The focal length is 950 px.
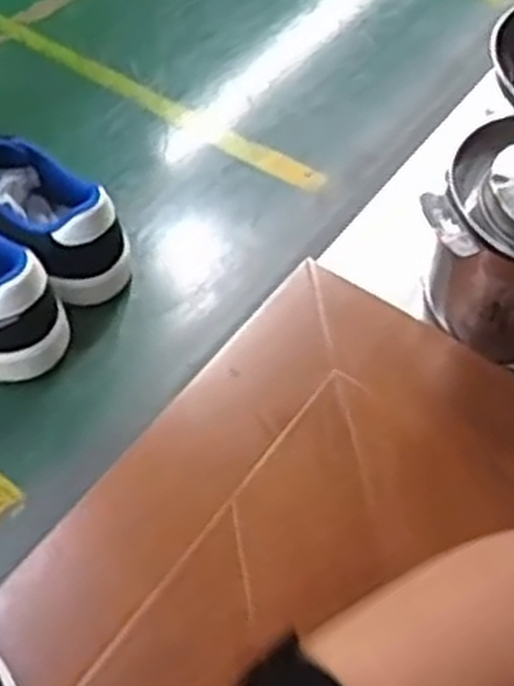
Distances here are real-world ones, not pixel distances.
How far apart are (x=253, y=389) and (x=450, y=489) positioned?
0.462ft

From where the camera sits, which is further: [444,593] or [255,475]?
[255,475]

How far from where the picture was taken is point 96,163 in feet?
2.611

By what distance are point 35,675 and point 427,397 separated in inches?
11.08

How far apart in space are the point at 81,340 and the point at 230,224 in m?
0.156

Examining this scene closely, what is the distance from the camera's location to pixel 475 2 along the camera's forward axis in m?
0.977

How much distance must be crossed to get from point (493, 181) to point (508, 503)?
0.203 meters

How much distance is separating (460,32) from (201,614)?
646 mm

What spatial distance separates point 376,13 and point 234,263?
379 millimetres

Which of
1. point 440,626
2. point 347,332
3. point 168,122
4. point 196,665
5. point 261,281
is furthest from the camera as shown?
point 168,122

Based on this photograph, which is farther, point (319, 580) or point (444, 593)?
point (319, 580)

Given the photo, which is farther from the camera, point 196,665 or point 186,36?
point 186,36

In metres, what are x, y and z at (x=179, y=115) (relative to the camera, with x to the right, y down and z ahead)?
(-0.068, -0.202, 0.837)

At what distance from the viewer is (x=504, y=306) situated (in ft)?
1.941

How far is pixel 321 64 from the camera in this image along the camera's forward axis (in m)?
0.922

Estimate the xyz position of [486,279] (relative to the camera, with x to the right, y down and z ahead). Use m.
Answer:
(0.144, -0.040, 0.589)

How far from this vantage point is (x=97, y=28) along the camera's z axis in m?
0.911

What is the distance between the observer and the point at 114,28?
0.915 meters

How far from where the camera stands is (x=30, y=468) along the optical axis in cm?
66.2

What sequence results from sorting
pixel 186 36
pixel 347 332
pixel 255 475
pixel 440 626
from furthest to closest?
pixel 186 36
pixel 347 332
pixel 255 475
pixel 440 626

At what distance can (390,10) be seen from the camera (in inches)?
38.03

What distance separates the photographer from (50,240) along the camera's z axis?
2.146 ft

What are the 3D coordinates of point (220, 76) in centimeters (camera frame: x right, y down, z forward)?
(-3.4, -25.0, 88.0)
